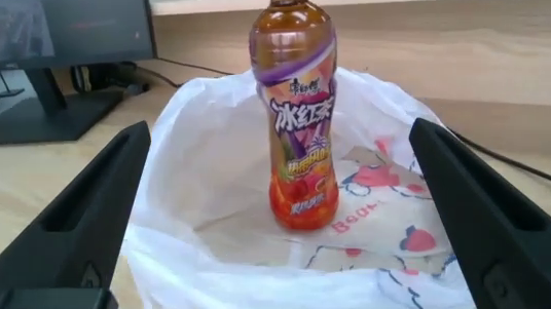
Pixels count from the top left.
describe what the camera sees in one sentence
A bottled drink with a purple and orange label stands on a white plastic bag with red prints, between two dark gripper fingers, with part of a monitor on the wooden surface behind.

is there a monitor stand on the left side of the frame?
Yes, a black monitor stand is at the left.

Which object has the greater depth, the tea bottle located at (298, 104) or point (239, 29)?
point (239, 29)

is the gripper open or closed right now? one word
Open

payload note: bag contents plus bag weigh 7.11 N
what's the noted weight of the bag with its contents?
The bag and its contents are noted as weighing 7.11 N.

